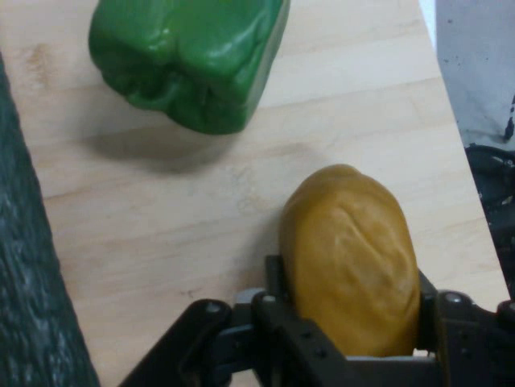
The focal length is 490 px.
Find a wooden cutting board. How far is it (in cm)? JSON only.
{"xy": [161, 218], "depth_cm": 21.2}
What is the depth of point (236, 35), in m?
0.166
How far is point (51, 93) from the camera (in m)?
0.216
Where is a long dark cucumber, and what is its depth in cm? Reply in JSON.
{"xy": [24, 282], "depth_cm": 17.1}
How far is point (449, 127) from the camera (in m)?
0.235
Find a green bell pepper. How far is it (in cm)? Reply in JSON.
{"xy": [189, 56], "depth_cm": 16.4}
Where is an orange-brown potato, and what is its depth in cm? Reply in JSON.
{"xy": [350, 242], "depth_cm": 14.7}
